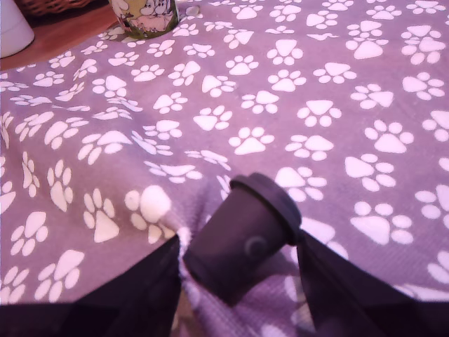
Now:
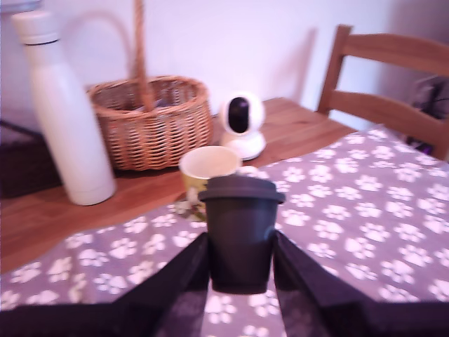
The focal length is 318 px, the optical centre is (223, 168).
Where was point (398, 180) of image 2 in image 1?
out of view
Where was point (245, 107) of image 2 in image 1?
out of view
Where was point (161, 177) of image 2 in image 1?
[85, 15]
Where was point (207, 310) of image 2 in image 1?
[155, 109]
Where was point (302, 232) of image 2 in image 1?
[255, 25]
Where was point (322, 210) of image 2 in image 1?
[277, 3]
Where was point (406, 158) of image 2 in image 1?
out of view
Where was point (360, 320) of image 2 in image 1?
on the gripper
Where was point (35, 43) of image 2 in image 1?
out of view
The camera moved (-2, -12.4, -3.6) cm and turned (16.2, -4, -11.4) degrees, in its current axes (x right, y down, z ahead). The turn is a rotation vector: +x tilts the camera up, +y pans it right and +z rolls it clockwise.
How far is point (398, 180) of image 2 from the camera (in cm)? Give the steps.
Match in image 1: out of view, so can't triangulate
Depth by eye ≈ 50.2 cm
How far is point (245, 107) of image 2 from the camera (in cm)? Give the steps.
Match in image 1: out of view, so can't triangulate
Depth by eye ≈ 51.5 cm
